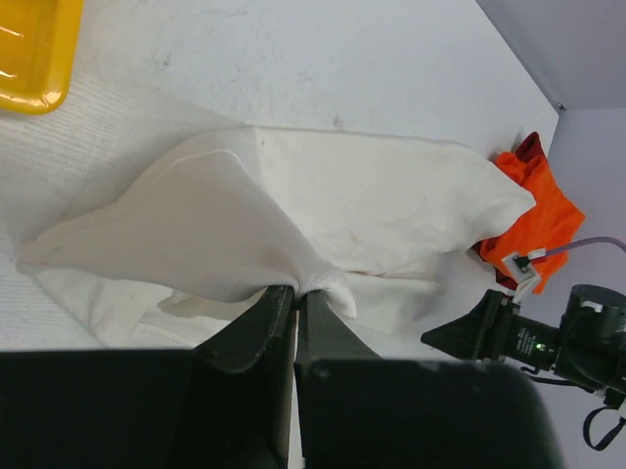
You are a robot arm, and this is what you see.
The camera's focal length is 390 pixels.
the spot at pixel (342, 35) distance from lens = 40.9cm
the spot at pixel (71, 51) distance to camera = 21.2cm
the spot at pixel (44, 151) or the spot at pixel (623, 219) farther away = The spot at pixel (623, 219)
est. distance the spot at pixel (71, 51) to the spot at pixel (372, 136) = 33.1cm
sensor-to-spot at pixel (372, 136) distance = 46.9cm
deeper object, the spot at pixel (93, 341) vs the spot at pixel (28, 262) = The spot at pixel (93, 341)
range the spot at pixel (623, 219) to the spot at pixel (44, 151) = 97.1cm
